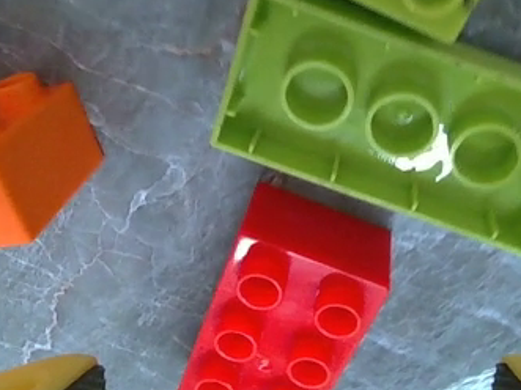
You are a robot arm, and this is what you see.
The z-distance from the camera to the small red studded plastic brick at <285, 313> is 12.7 cm.
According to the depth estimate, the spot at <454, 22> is 8.9 cm from the camera.
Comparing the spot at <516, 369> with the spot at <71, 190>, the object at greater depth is the spot at <71, 190>.
